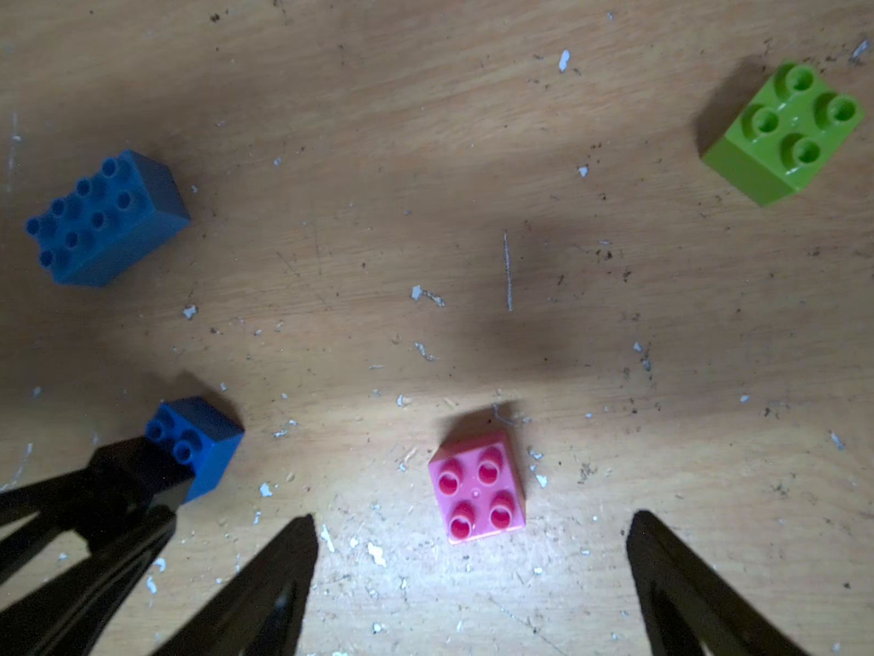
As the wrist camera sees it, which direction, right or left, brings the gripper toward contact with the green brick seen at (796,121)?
Right.
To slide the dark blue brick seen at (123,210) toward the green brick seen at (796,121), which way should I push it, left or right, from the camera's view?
Right.
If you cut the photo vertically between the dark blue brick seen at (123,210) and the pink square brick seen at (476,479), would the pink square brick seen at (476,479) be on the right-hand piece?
Yes.
